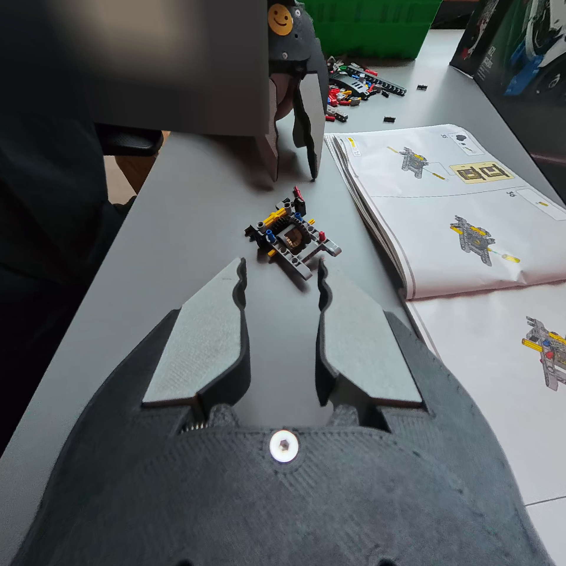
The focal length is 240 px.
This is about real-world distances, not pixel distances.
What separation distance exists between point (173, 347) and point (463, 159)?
1.272 feet

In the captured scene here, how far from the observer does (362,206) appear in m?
0.25

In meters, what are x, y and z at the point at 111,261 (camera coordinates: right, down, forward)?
(-0.161, -0.020, 0.222)

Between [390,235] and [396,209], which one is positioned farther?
[396,209]

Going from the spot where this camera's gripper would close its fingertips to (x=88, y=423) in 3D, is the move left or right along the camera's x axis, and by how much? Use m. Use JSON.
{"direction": "left", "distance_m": 0.046}

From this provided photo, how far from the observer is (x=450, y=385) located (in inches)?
2.62

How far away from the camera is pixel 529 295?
196mm

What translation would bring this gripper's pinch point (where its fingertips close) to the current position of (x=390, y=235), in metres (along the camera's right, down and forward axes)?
(0.096, -0.028, 0.058)

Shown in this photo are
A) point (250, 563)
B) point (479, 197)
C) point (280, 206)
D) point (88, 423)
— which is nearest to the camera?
point (250, 563)

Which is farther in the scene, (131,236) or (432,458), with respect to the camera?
(131,236)

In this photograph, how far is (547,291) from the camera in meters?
0.20

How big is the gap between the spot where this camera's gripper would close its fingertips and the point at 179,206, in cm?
17.2

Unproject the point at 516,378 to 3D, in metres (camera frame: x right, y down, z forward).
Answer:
(0.160, 0.065, 0.163)

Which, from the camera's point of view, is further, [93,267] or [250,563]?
[93,267]

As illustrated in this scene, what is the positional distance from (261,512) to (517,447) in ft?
0.61

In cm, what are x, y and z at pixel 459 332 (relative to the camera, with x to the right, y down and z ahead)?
(13.4, 3.8, 18.0)

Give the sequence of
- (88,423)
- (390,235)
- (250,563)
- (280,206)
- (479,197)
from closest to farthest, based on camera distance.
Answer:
(250,563)
(88,423)
(390,235)
(280,206)
(479,197)

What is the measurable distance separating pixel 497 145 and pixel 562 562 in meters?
0.41

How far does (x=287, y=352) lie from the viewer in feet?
0.58

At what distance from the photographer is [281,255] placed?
211 millimetres

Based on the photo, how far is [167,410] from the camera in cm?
6.0

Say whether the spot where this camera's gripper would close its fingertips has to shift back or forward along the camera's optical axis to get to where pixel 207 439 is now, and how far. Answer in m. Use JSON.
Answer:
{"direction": "back", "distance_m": 0.102}

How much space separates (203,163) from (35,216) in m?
0.18

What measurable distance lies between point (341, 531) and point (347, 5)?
665mm

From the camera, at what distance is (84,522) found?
0.04 meters

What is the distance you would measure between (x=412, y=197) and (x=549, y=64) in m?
0.26

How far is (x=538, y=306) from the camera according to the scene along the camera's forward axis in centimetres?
19.1
